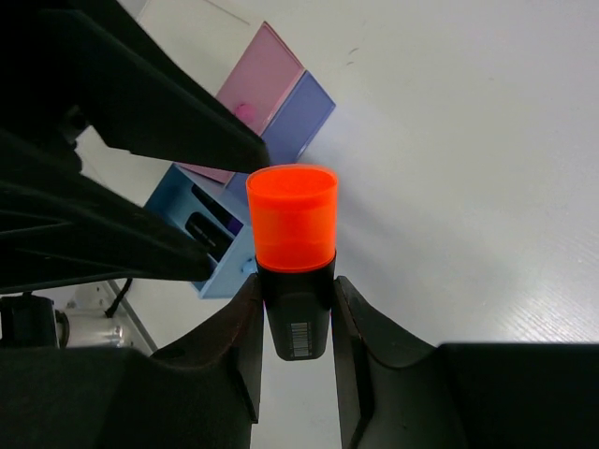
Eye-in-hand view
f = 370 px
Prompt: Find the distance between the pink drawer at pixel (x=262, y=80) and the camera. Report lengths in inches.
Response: 14.0

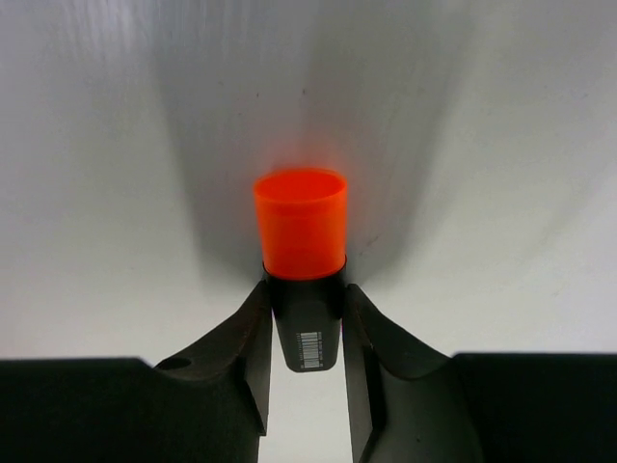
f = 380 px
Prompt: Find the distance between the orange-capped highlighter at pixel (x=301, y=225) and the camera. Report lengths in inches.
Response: 4.2

